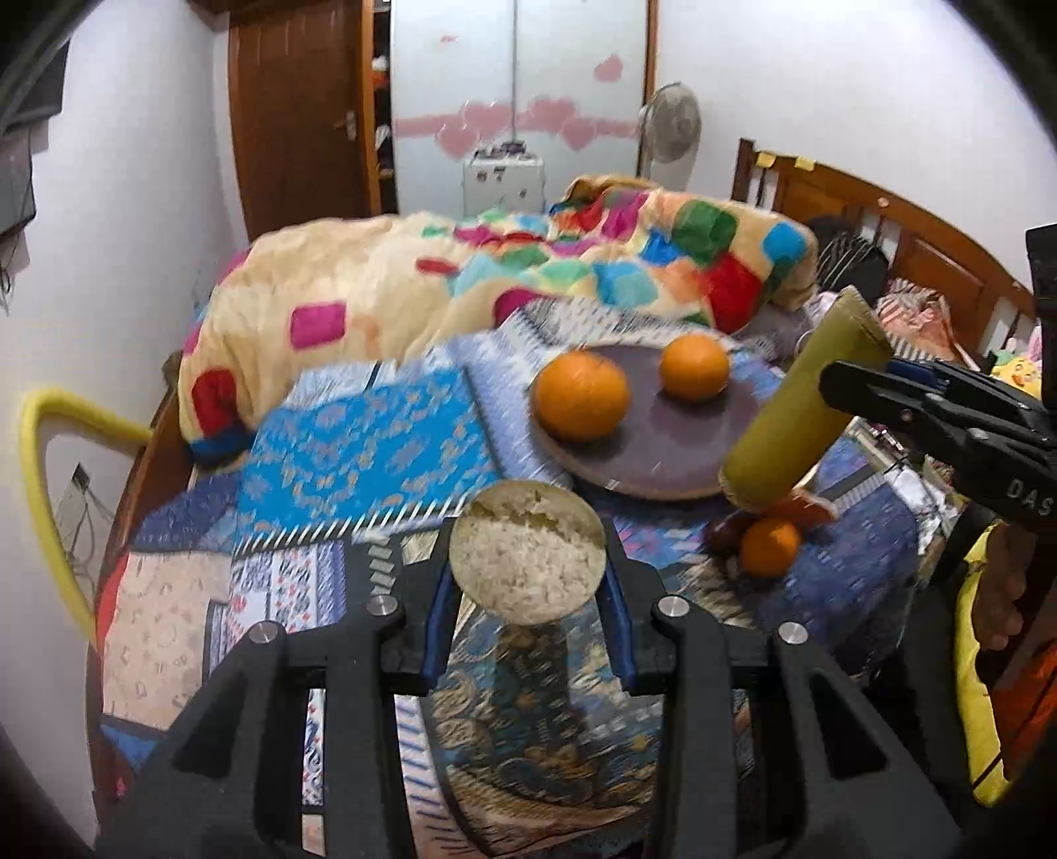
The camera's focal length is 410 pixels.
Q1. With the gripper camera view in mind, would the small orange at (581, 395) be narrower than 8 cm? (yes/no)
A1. Yes

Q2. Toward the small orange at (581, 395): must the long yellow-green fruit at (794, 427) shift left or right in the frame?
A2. left

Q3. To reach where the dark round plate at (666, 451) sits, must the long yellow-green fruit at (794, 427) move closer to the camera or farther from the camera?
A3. farther

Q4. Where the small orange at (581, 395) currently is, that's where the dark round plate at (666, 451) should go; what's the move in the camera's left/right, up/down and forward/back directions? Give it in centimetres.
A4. left: 6.8 / up: 3.9 / back: 2.5

